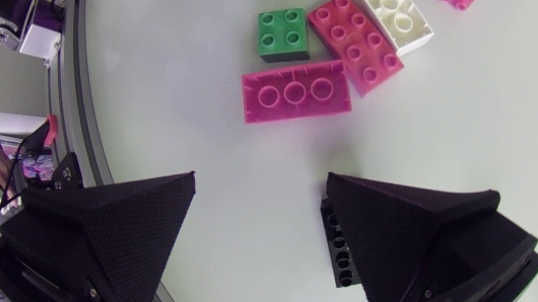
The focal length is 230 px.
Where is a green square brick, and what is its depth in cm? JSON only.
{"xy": [283, 31], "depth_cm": 14.0}
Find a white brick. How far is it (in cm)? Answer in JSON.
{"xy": [389, 7], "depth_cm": 12.0}
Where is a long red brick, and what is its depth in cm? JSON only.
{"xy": [294, 92], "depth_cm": 13.6}
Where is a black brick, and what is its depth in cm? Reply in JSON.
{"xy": [339, 246], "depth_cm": 12.1}
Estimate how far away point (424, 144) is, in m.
0.13
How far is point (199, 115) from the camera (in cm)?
17.5
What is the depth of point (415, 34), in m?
0.11
